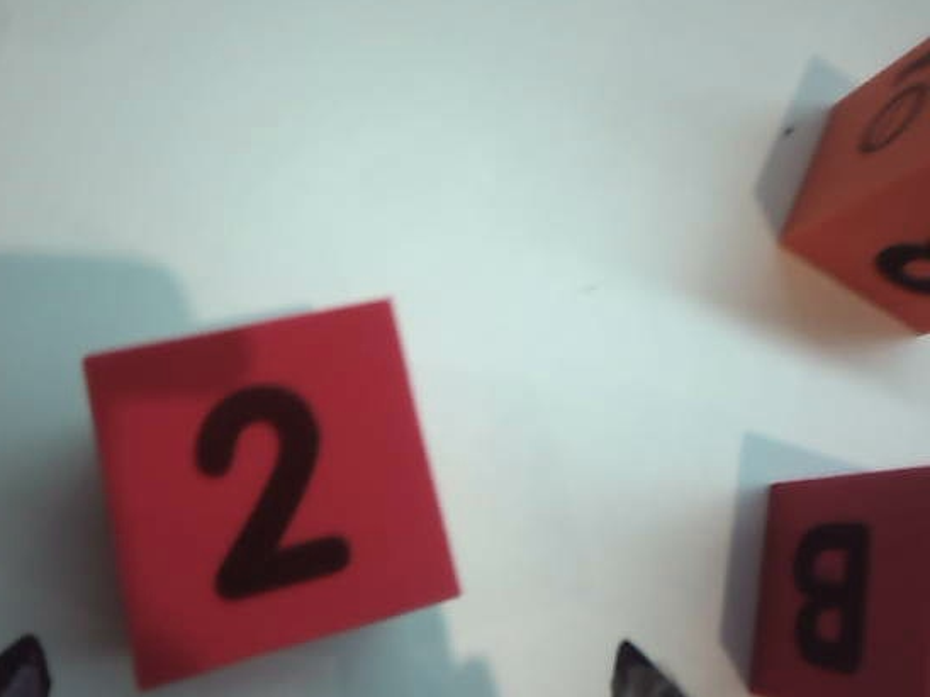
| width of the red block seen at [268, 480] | 5.0 cm |
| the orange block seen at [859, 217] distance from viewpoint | 18.9 cm |
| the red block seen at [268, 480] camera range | 12.1 cm |
